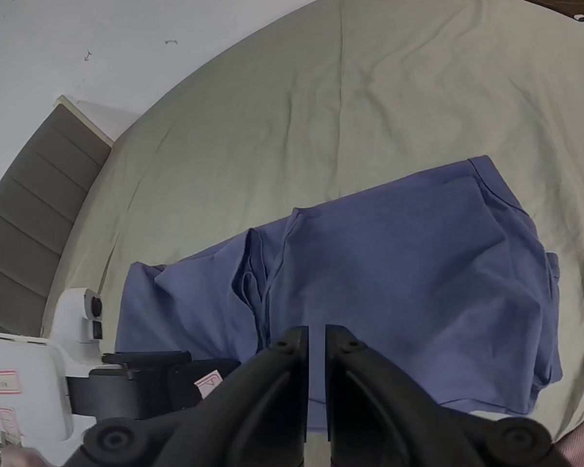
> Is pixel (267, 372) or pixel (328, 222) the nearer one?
pixel (267, 372)
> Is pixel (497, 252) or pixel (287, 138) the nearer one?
pixel (497, 252)
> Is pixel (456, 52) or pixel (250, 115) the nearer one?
pixel (456, 52)
